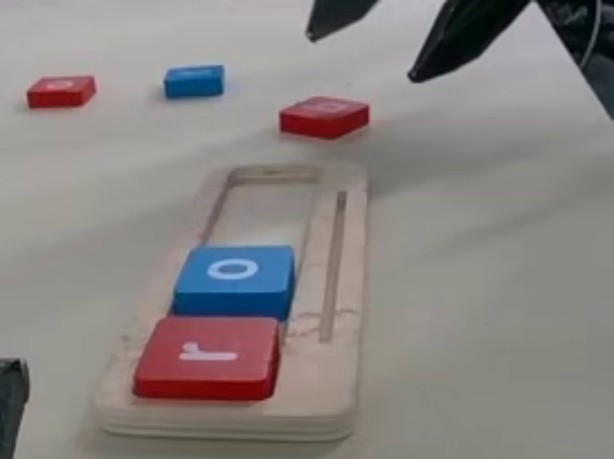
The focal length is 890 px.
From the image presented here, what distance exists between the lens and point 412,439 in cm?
18.5

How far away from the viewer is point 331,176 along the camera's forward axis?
0.314 meters

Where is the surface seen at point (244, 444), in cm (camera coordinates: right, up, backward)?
(-1.3, -4.6, -18.4)

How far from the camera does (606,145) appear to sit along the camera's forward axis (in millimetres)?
345

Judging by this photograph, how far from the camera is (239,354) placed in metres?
0.196

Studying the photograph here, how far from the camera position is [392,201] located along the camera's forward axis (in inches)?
12.24

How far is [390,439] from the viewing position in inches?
7.28

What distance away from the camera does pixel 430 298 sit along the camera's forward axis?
247 mm

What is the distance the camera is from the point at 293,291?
9.26 inches

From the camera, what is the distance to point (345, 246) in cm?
26.1
